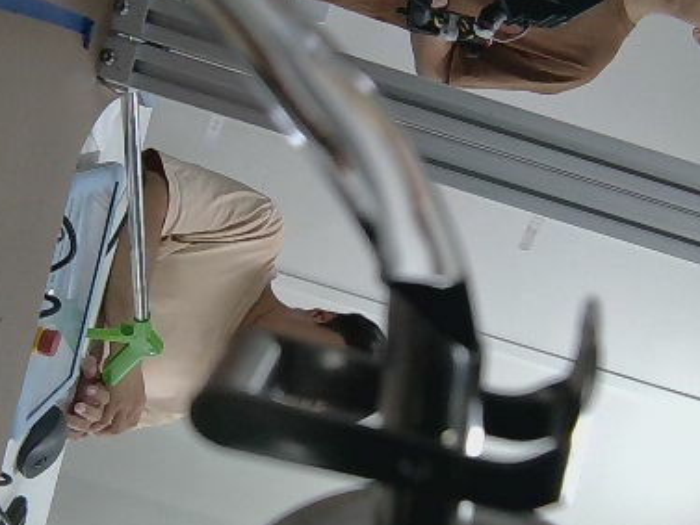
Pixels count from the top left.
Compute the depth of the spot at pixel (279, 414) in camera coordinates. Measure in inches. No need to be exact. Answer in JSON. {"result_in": 7}
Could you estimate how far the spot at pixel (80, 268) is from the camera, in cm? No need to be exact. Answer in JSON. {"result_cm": 99}
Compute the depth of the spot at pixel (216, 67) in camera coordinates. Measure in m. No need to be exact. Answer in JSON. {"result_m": 0.54}
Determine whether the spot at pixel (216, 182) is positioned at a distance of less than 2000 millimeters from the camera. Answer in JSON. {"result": true}
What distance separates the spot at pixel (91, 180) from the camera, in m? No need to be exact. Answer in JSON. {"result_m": 0.93}
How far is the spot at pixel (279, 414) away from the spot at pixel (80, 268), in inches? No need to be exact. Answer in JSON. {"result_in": 34}
